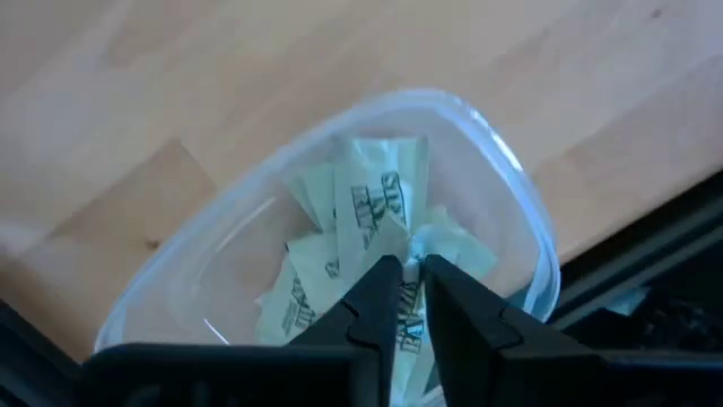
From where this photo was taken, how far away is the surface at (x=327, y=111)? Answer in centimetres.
14.2 centimetres.
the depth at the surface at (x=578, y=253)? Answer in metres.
0.166 metres.
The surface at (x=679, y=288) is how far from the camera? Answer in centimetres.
16.8 centimetres.
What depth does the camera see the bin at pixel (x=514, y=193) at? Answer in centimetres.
15.5 centimetres.
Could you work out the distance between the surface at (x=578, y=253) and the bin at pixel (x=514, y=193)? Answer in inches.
1.8 inches.
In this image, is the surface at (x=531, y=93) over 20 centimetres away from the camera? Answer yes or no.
No.
